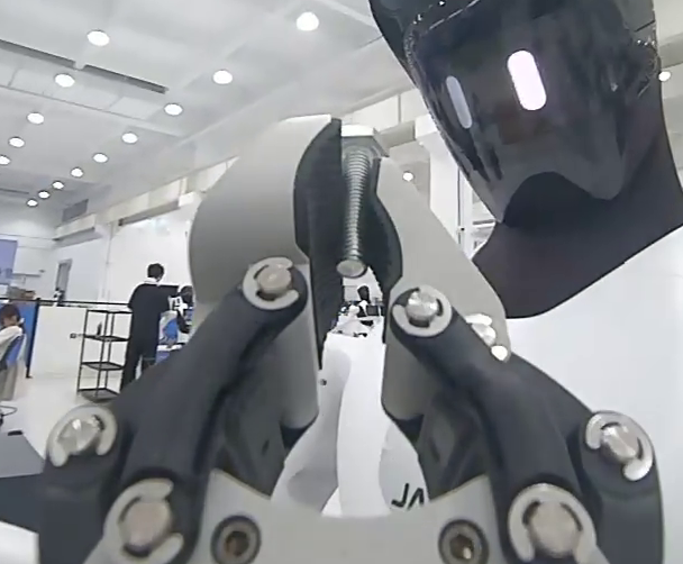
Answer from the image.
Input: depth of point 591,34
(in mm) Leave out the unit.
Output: 288
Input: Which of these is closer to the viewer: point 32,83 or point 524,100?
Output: point 524,100
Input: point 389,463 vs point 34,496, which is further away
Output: point 34,496
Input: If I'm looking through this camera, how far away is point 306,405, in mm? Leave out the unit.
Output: 106
